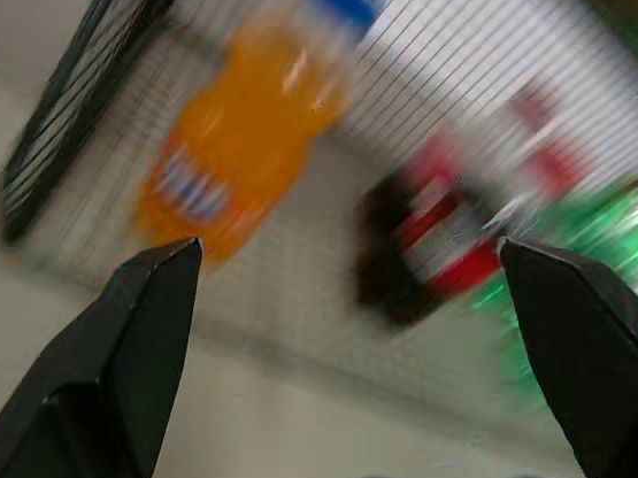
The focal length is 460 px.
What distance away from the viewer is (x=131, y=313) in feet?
0.22

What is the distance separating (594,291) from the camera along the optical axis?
0.240 ft

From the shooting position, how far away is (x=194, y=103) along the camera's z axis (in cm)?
19.4

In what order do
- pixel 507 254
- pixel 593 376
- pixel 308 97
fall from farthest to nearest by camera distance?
pixel 308 97, pixel 507 254, pixel 593 376

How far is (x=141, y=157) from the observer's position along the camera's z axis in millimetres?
269

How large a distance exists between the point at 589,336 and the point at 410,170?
0.27 meters

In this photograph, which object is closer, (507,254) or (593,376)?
(593,376)

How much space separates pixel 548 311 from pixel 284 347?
18.9 cm

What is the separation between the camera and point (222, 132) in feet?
0.61

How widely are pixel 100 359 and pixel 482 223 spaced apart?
0.22m

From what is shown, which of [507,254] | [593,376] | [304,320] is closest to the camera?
[593,376]

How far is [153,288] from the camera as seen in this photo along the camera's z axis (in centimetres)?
7.5

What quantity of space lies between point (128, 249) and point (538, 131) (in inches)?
10.48

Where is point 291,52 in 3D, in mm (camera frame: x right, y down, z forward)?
(-11, -72, 172)

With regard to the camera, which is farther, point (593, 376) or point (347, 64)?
point (347, 64)

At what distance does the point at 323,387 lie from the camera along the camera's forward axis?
0.26 m

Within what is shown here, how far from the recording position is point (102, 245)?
0.22 metres

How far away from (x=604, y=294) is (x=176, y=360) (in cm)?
7.5

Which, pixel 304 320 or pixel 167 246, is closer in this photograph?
pixel 167 246

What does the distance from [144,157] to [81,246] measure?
0.253 feet

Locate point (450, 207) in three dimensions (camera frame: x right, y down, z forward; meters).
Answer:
(0.075, -0.018, 0.260)

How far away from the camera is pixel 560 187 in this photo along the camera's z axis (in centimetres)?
23.8

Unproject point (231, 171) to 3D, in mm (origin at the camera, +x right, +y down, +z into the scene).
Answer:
(-37, -29, 193)
